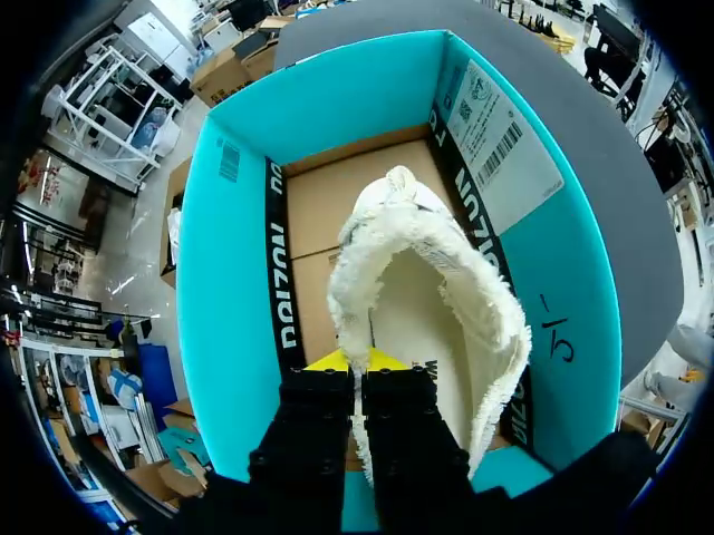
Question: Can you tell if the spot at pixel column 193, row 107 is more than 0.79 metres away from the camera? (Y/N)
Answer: Y

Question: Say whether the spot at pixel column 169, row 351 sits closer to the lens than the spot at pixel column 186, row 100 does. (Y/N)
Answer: Y

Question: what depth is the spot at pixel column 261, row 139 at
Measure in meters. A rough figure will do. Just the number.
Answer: 0.18

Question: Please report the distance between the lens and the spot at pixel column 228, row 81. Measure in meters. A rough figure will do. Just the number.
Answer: 1.11

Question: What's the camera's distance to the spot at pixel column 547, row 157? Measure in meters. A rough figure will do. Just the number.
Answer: 0.08

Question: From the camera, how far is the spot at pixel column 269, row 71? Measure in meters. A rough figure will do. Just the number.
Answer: 1.06

